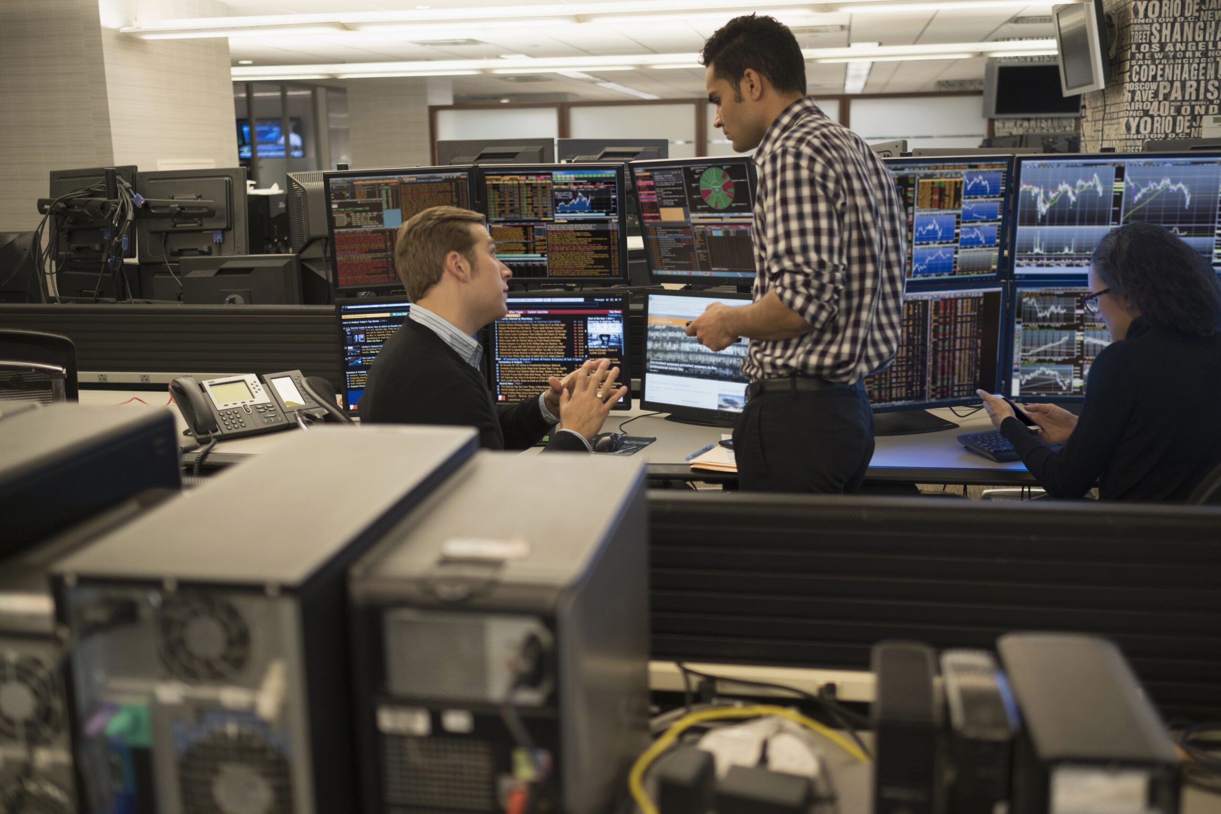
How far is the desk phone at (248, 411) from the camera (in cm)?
245.7
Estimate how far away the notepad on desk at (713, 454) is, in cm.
222.3
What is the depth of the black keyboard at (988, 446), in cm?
226.6
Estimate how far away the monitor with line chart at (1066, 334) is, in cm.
253.5
